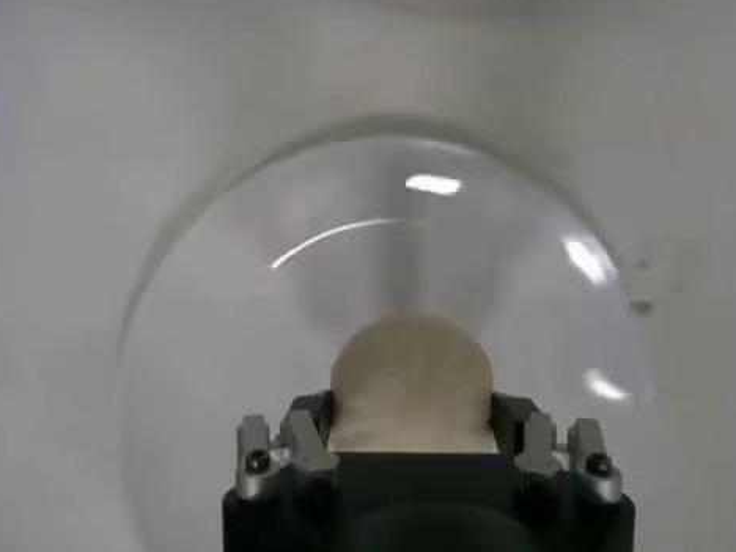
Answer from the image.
Is the plate seen at 225,305 less than 230 mm out from the lens? Return a boolean.

false

Would pixel 305,302 be more than 100 mm from the camera in this shot? Return a boolean.

true

Where along the depth axis is pixel 79,425, counting from the camera (mm)?

308 mm

At what distance from the camera does pixel 340,291 appear (mm)?

322 mm

How far does pixel 158,518 lie from the point of view of this shot (mm)?

306 mm

what is distance between pixel 79,425 and the plate seen at 225,305
In mm, please.

111 mm

